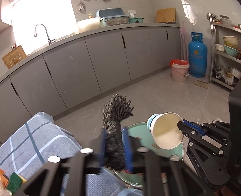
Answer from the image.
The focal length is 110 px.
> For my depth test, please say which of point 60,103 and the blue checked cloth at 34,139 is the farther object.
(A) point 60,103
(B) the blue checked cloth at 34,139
A
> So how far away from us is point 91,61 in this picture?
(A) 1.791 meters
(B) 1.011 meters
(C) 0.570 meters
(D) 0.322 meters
B
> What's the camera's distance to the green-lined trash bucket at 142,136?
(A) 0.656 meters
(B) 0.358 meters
B
